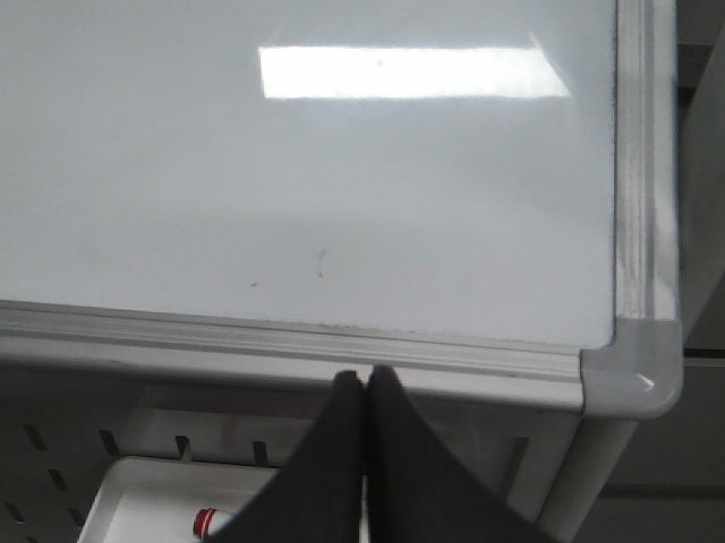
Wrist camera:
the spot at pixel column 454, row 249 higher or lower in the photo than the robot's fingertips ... Higher.
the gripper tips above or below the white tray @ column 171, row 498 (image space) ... Above.
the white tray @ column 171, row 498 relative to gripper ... 105 millimetres to the left / 157 millimetres down / 142 millimetres forward.
